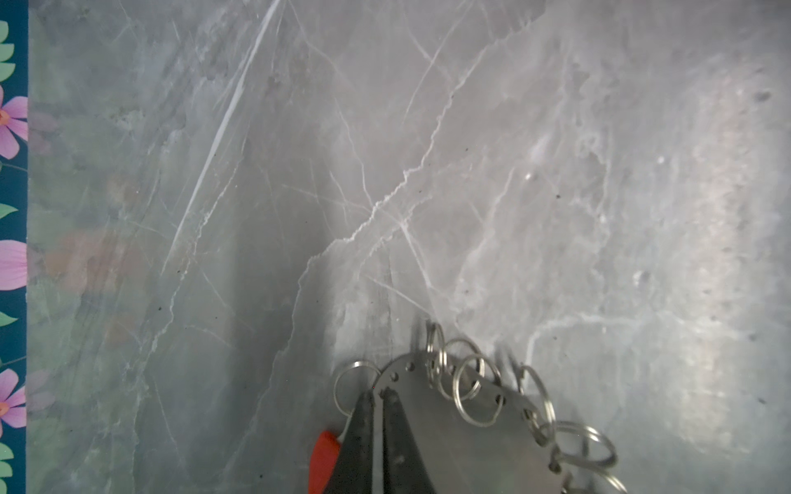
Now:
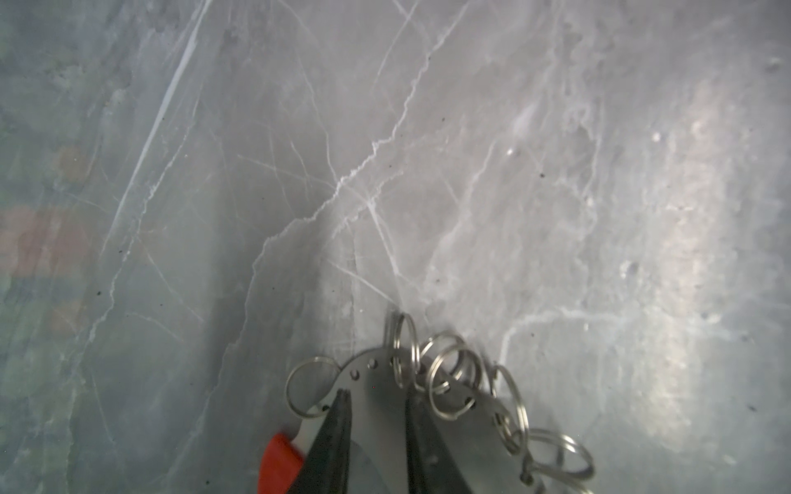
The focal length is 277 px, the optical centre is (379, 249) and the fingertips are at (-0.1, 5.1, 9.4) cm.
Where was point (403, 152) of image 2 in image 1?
[432, 178]
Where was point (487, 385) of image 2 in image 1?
[515, 384]
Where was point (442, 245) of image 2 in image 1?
[470, 260]
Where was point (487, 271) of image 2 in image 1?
[511, 282]
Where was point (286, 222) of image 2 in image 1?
[328, 242]
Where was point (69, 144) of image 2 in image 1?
[132, 178]
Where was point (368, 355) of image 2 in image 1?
[405, 359]
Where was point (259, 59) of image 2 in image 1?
[299, 101]
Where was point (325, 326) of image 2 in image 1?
[365, 334]
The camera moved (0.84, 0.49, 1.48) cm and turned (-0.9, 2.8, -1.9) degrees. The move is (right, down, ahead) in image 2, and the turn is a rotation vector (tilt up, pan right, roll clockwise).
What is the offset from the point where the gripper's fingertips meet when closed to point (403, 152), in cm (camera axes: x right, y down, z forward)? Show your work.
Match in image 1: (432, 178)
Lens distortion: small
With the camera's turn undone = (432, 178) rotated by (0.9, -2.8, 1.9) degrees = (421, 176)
Parallax in y = 176 - 152 = 24 px
Pixels from centre = 176 - 249 = -73 px
Depth = (focal length × move down - pixels from centre × move ahead) / parallax = (277 × 0.49 - (-73) × 1.48) / 24 = (135.73 - (-108.04)) / 24 = 243.77 / 24 = 10.2 cm
Right of the camera ≈ 0.9 cm
Down from the camera ≈ -3.4 cm
Offset = (right, down, depth) - fingertips = (0.9, -3.4, 10.2) - (-0.1, 5.1, 9.4) = (1.0, -8.5, 0.8) cm
Is that point where the fingertips would close? no
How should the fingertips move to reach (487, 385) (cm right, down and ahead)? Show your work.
Match in image 1: (515, 384)
Lens distortion: small
With the camera's turn undone = (515, 384) rotated by (0.9, -2.8, 1.9) degrees = (493, 380)
Parallax in x = 493 - 487 = 6 px, too small to triangulate
Depth by eye ≈ 9.7 cm
Right of the camera ≈ 3.8 cm
Down from the camera ≈ 4.5 cm
Offset = (right, down, depth) - fingertips = (3.8, 4.5, 9.7) - (-0.1, 5.1, 9.4) = (3.9, -0.6, 0.3) cm
Is that point where the fingertips would close? maybe
